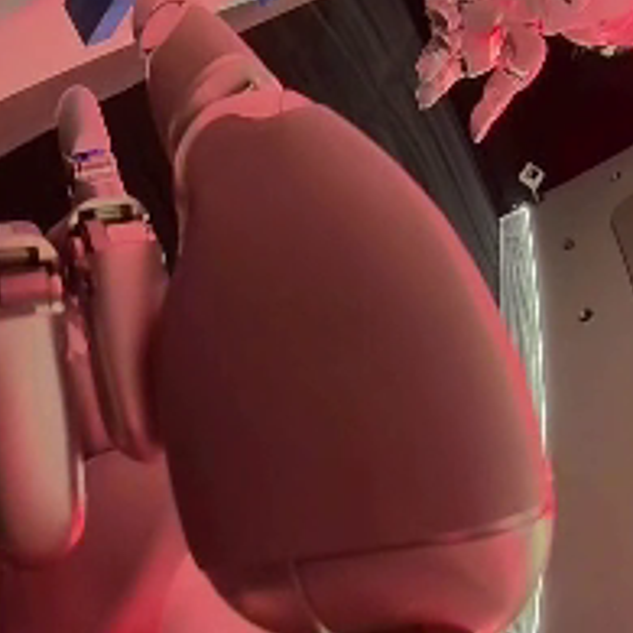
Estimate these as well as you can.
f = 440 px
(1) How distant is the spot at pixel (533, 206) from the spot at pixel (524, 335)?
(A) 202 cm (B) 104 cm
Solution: B
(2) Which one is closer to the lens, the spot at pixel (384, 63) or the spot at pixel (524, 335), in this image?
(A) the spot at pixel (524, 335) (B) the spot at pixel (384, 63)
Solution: B
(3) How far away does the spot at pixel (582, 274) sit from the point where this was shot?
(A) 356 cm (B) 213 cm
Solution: B
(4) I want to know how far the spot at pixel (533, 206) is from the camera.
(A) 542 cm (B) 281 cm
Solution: B
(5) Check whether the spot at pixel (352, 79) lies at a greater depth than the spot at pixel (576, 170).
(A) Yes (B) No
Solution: B
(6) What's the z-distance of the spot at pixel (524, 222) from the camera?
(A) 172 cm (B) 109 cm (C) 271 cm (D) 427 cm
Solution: C
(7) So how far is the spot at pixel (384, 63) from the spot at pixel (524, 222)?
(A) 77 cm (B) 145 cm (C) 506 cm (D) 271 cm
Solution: B
